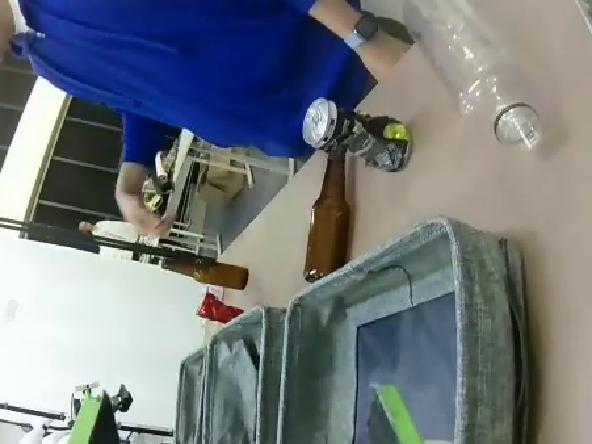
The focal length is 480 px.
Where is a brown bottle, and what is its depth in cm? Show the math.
Pixel: (326, 258)
Edge pixels: (312, 215), (349, 220)
Span in pixels = sqrt((349 - 312)**2 + (220 - 215)**2) = 37 px
True span ~ 5.3 cm
Depth = focal length * true span / span in pixels = 480 * 5.3 / 37 = 68.8 cm
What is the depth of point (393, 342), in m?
0.48
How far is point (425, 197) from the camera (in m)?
0.49
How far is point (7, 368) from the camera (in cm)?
197.0
